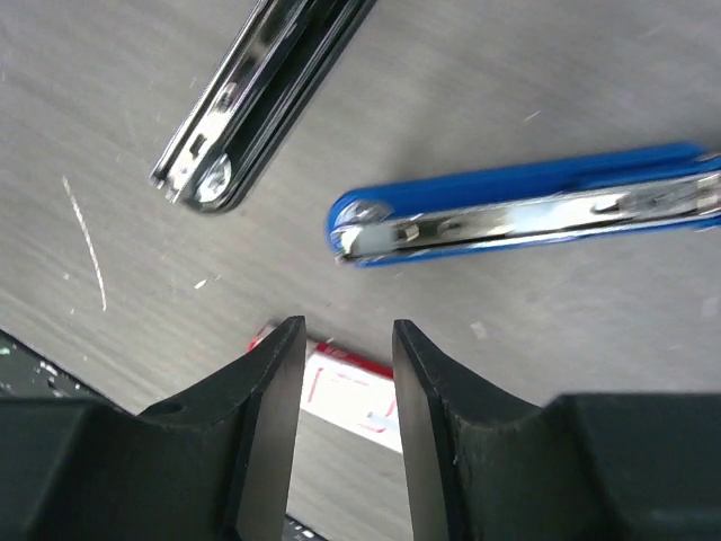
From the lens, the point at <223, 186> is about 21.2 centimetres away.
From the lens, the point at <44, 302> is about 27.9 centimetres away.
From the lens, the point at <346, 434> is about 25.2 centimetres away.
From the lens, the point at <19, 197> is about 25.8 centimetres away.
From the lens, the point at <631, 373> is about 20.1 centimetres away.
